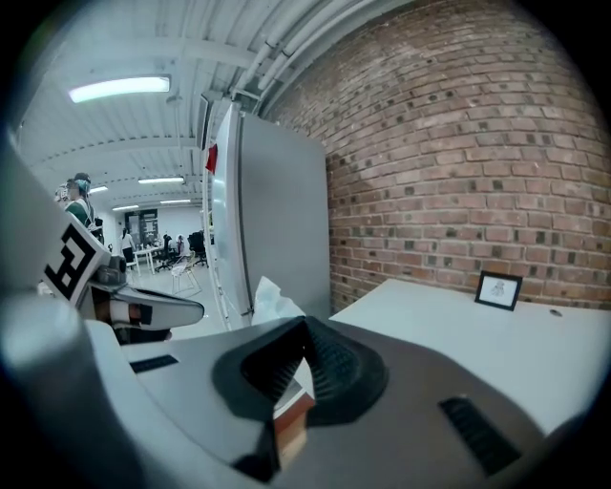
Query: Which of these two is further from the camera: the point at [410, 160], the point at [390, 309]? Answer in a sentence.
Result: The point at [410, 160] is farther.
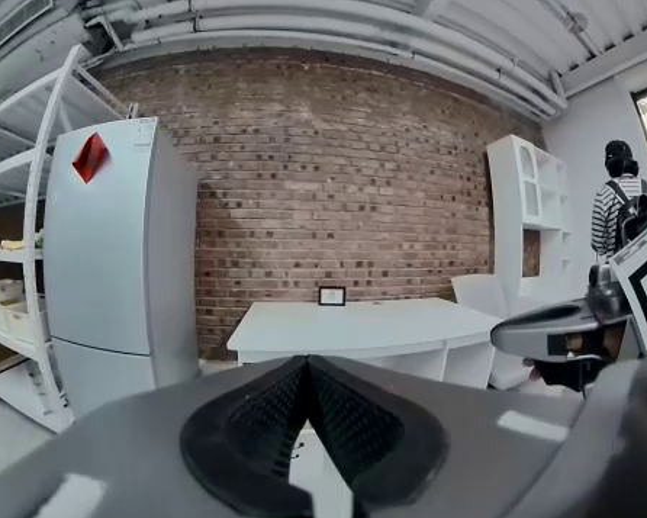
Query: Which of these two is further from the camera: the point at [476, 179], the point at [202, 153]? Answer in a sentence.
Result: The point at [476, 179] is farther.
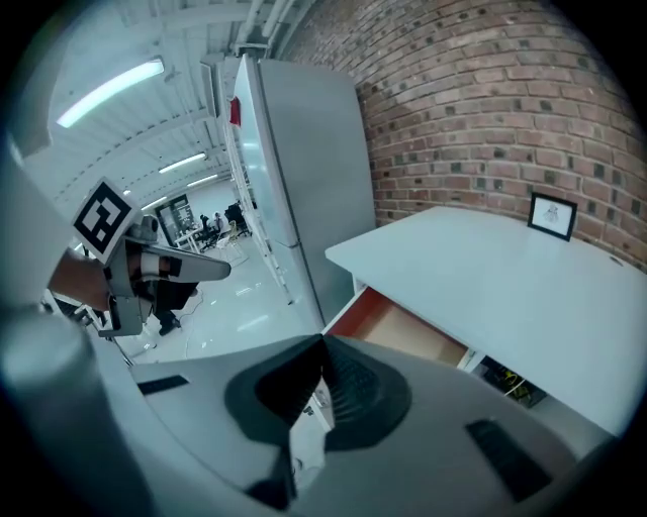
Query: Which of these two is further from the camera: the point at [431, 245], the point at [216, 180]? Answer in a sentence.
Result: The point at [216, 180] is farther.
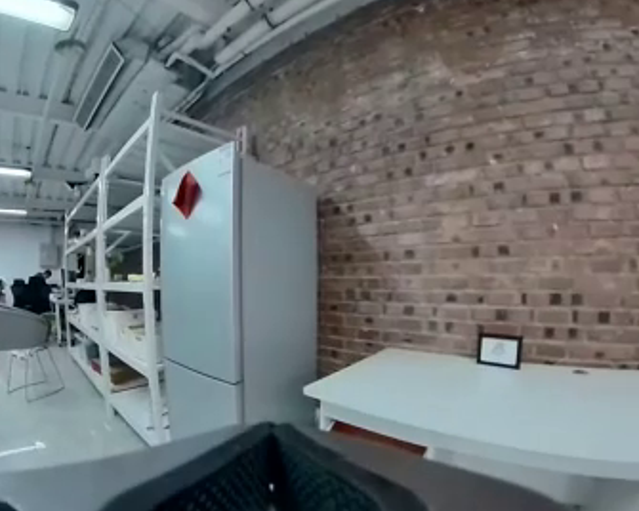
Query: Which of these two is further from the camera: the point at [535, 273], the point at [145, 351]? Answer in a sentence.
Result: The point at [145, 351] is farther.
